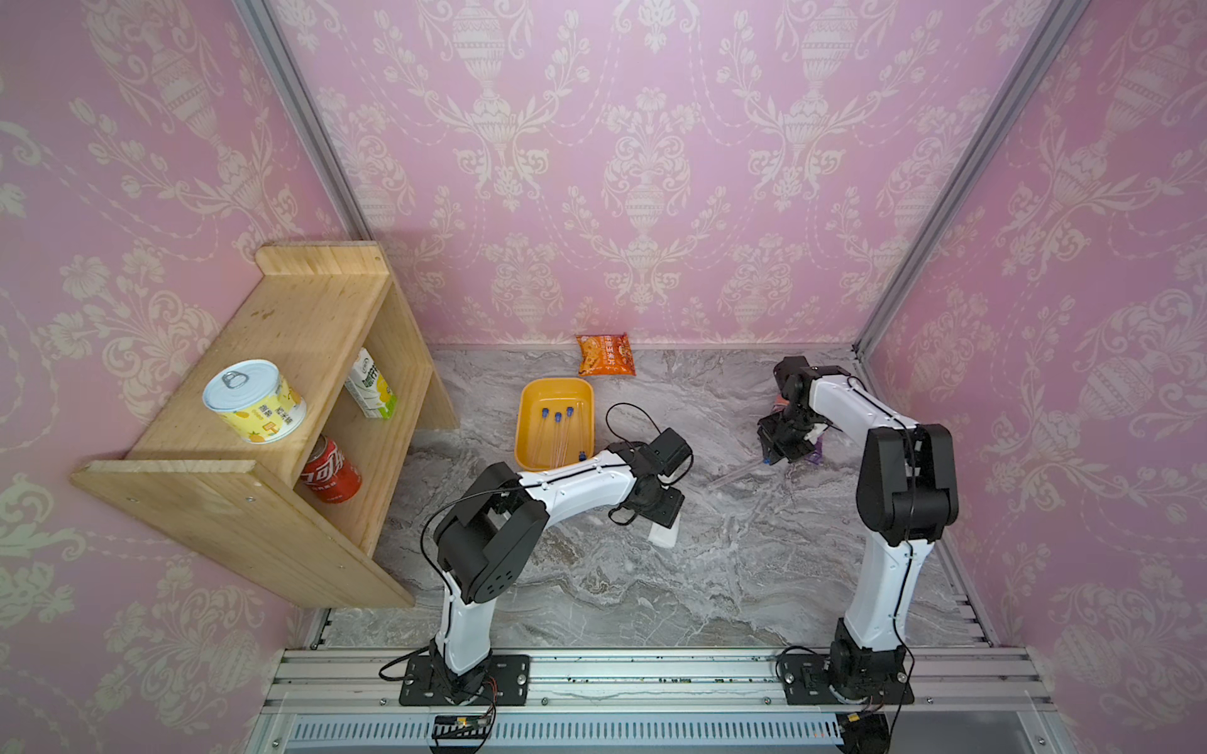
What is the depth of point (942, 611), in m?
0.822
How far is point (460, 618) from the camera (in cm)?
55.4
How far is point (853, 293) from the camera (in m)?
1.138
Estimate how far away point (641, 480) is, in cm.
65.7
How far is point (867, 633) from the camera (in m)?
0.634
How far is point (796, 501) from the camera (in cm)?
95.4
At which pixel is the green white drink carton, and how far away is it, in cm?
(376, 400), 78.6 cm
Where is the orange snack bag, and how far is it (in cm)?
(610, 354), 116.6 cm
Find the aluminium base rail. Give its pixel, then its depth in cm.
(735, 693), 74.4 cm
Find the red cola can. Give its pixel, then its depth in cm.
(326, 472), 66.2 cm
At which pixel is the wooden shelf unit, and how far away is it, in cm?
(280, 454), 53.1 cm
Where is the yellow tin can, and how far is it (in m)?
(279, 410), 0.527 m
